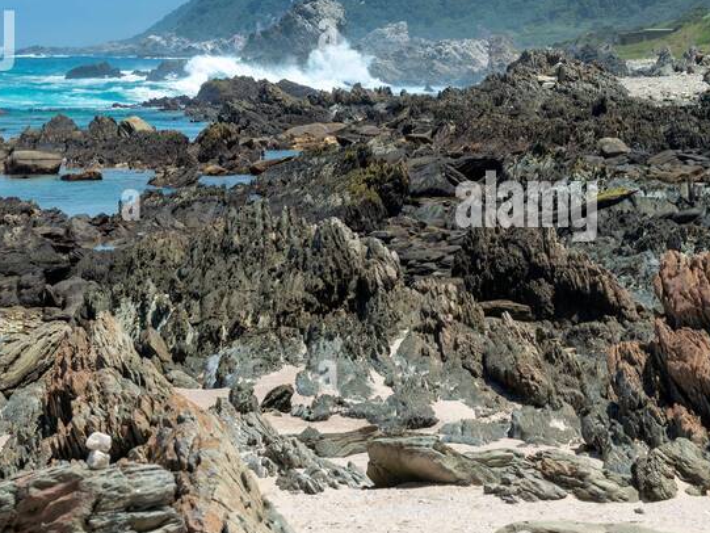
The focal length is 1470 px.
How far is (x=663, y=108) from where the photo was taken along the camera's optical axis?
50.3 m

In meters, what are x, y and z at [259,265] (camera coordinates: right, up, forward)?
(-1.36, 0.01, 21.55)

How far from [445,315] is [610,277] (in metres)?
2.96

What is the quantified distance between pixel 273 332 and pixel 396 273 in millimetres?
2037

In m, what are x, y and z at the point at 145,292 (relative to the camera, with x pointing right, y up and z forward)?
(-2.98, -0.37, 21.57)

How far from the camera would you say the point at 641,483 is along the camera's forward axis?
12.7m

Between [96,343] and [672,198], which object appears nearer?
[96,343]

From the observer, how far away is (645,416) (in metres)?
14.4

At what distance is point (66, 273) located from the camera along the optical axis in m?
27.3

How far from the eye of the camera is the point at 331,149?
44064 mm

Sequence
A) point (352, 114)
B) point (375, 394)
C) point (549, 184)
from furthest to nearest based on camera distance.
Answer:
point (352, 114), point (549, 184), point (375, 394)

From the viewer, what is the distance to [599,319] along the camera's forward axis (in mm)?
20229

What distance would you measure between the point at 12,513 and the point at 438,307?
42.5ft

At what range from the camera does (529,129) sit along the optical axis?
44.3m

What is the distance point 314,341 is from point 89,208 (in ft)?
75.3

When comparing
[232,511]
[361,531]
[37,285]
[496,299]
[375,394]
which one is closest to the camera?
[232,511]

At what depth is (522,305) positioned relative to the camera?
2103 centimetres

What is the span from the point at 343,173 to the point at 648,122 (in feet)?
41.8

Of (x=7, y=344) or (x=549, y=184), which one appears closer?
(x=7, y=344)

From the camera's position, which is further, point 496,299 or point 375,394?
point 496,299

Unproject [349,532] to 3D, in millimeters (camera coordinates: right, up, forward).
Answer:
(-37, -2123, 11849)

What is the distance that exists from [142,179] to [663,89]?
1001 inches

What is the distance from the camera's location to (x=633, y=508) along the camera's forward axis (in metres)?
12.3
